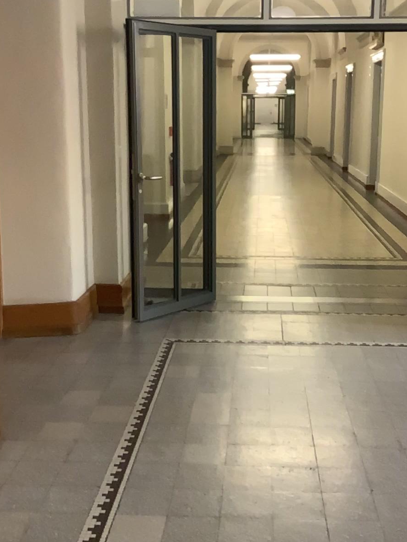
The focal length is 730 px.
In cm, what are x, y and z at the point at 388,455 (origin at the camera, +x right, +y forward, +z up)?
(82, 327, -81)

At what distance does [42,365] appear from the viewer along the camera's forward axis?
4.38 meters

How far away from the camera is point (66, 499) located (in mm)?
2934

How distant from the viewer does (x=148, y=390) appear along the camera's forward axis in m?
4.00

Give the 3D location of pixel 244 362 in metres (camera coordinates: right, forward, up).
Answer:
(0.25, 4.40, -0.55)

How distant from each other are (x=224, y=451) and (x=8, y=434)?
102cm

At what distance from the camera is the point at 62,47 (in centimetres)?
475

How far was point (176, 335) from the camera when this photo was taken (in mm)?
4884

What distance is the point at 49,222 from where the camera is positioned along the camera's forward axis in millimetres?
4892

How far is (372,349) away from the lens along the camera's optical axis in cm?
461

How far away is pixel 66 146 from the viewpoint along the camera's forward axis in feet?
16.0

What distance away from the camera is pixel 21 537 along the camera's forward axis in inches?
106

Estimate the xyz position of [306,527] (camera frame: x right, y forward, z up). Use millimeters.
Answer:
(381, 2745, -941)
